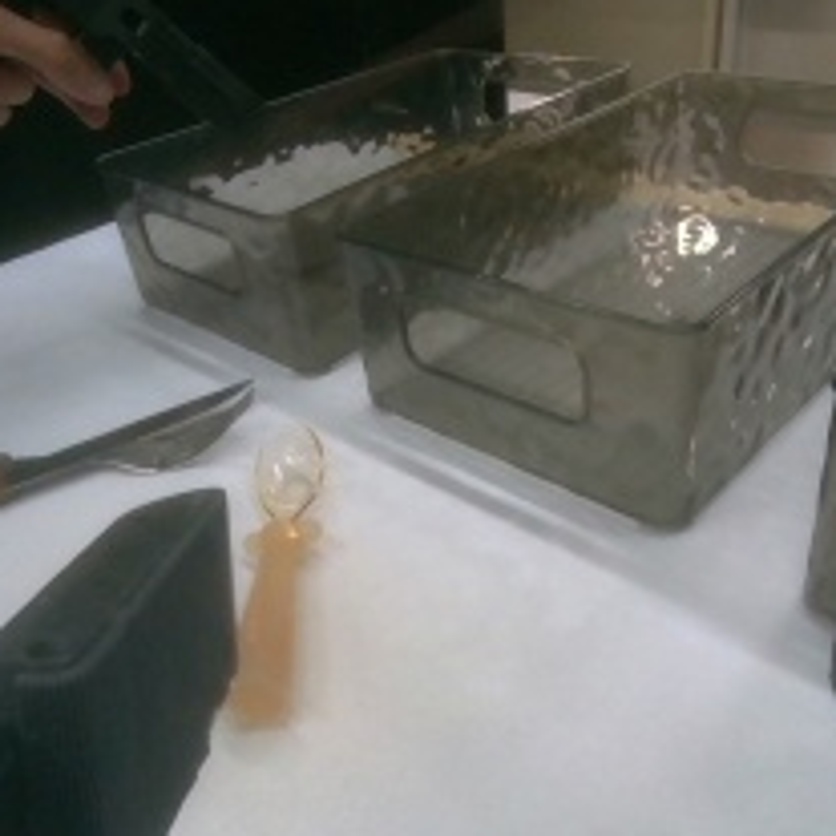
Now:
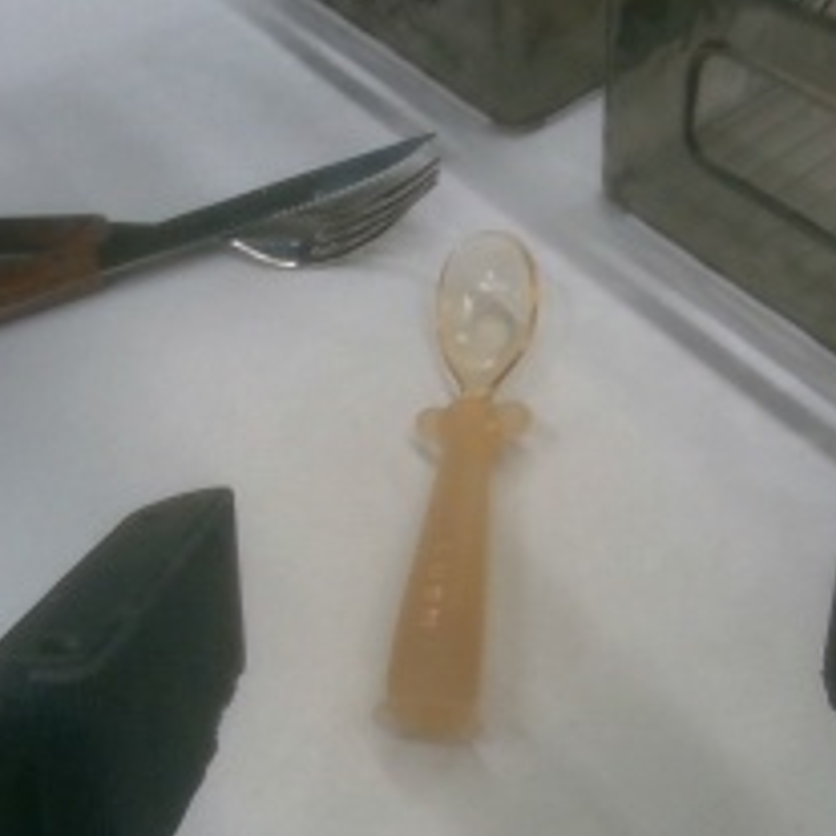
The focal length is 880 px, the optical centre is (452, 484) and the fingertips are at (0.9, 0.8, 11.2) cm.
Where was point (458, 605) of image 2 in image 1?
[275, 644]
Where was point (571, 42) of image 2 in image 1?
[341, 319]
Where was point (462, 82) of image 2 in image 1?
[271, 349]
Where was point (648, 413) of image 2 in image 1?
[404, 522]
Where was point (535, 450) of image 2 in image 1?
[327, 554]
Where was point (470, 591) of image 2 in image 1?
[283, 636]
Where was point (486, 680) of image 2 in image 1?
[296, 687]
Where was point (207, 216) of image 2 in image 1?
[87, 446]
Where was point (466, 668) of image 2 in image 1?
[282, 681]
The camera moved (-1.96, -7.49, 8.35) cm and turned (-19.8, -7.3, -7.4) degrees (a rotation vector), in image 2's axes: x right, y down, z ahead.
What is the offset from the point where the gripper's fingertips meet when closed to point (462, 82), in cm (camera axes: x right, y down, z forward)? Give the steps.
Match in image 1: (271, 349)
Lens distortion: small
With the camera's turn undone = (271, 349) rotated by (19.8, 7.3, 7.4) degrees = (413, -6)
Parallax in y = -6 - 82 = -88 px
Pixels from centre = -6 - 484 = -490 px
Depth = (focal length · move down - pixels from centre · move ahead) / parallax = (880 · (-7.49) - (-490) · 8.35) / (-88) = (-6591.2 - (-4091.5)) / (-88) = -2499.7 / (-88) = 28.4 cm
Right of the camera = (x - centre x) · depth / focal length = (462 - 452) · 28.4 / 880 = 0.3 cm
Down from the camera = (y - centre y) · depth / focal length = (82 - 484) · 28.4 / 880 = -13.0 cm
From the fingertips = (right, down, depth) - fingertips = (0.3, -13.0, 28.4) - (0.9, 0.8, 11.2) = (-0.6, -13.8, 17.2) cm
Between the fingers? no
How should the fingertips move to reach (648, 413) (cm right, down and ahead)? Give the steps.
Match in image 1: (404, 522)
Lens distortion: small
With the camera's turn undone = (404, 522) rotated by (19.8, 7.3, 7.4) degrees = (533, 210)
Parallax in y = 210 - 413 = -203 px
Pixels from centre = 210 - 484 = -274 px
Depth = (focal length · move down - pixels from centre · move ahead) / parallax = (880 · (-7.49) - (-274) · 8.35) / (-203) = (-6591.2 - (-2287.9)) / (-203) = -4303.3 / (-203) = 21.2 cm
Right of the camera = (x - centre x) · depth / focal length = (648 - 452) · 21.2 / 880 = 4.7 cm
Down from the camera = (y - centre y) · depth / focal length = (413 - 484) · 21.2 / 880 = -1.7 cm
From the fingertips = (right, down, depth) - fingertips = (4.7, -1.7, 21.2) - (0.9, 0.8, 11.2) = (3.8, -2.5, 10.0) cm
Between the fingers? no
